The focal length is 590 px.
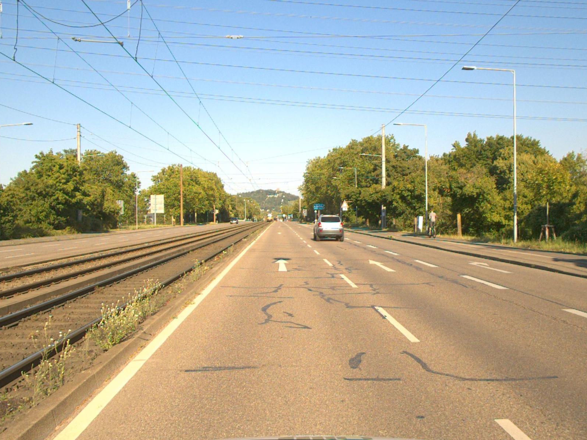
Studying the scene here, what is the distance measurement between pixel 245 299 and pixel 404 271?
6.99 metres

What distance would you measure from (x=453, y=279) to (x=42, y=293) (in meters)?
9.52

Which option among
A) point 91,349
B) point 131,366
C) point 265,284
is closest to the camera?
point 131,366

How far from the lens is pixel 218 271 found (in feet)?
51.8

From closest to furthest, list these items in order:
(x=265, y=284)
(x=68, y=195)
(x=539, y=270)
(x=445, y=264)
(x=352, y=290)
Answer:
(x=352, y=290) < (x=265, y=284) < (x=539, y=270) < (x=445, y=264) < (x=68, y=195)

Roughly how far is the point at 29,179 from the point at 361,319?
54572 mm

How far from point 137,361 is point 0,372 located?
1.54 meters

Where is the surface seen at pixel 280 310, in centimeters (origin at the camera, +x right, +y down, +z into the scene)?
(-22, 141, 968)

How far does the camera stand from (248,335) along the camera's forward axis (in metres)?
7.70

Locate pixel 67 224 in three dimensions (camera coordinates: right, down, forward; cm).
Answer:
(-2288, 49, 6005)

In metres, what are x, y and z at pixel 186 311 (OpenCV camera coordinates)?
(-1.72, 1.39, 9.47)

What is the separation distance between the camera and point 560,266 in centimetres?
1767

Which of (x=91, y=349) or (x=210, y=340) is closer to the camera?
(x=91, y=349)

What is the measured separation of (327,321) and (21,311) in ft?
16.1

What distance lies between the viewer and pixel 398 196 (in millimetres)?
52809

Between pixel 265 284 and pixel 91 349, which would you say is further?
pixel 265 284

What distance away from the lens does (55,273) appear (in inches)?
705

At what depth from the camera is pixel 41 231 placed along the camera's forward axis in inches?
2112

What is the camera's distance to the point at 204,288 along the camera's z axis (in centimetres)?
1244

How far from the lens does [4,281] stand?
50.1 ft

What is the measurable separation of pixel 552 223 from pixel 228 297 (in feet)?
90.9

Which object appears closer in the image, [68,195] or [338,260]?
[338,260]

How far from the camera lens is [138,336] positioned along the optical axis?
22.6 feet
